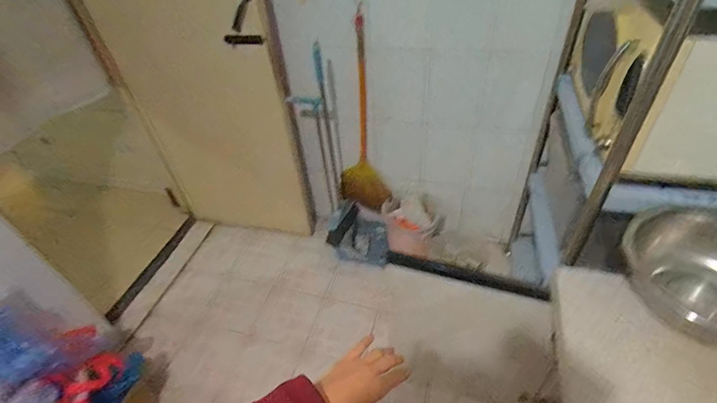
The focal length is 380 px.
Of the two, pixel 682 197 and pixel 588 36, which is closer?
pixel 682 197

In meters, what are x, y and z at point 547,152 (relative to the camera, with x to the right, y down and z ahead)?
(0.711, -0.184, 1.420)

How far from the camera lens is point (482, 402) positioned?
1.314m

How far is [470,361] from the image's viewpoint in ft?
3.722

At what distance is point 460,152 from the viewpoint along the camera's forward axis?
1675mm

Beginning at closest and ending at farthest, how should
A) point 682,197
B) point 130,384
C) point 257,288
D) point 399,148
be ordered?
point 682,197
point 130,384
point 399,148
point 257,288

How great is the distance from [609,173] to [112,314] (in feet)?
6.670

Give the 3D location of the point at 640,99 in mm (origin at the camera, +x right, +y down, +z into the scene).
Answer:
(494, -179, 661)

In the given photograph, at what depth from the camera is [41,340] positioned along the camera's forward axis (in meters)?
1.097

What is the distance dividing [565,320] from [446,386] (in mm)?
782

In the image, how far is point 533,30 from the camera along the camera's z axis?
1.367 m

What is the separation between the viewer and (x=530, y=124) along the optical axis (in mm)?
1530

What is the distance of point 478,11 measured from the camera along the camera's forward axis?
1383 millimetres

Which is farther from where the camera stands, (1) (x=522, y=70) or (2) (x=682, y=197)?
(1) (x=522, y=70)

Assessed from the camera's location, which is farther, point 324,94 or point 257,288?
point 257,288

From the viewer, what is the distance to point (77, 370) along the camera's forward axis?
3.724 feet

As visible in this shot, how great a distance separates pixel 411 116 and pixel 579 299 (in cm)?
105.9

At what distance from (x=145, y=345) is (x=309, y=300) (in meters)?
0.739

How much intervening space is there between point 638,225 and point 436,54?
99.4 cm

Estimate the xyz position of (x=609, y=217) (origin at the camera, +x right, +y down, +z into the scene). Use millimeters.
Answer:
(635, 40, 954)

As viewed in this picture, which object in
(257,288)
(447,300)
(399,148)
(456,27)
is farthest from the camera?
(257,288)

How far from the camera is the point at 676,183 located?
0.768 meters

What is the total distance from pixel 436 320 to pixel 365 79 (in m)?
0.919
